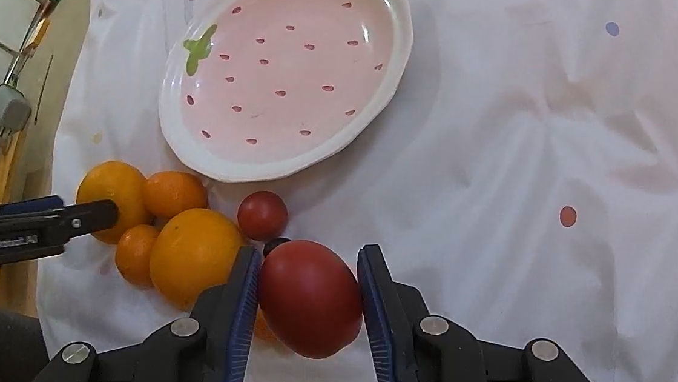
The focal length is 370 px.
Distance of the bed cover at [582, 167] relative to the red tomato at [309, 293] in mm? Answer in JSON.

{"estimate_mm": 162}

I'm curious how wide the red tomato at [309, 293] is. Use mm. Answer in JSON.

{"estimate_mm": 30}

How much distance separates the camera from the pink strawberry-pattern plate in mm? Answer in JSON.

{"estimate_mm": 279}

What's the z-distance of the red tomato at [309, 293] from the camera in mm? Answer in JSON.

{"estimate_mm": 101}

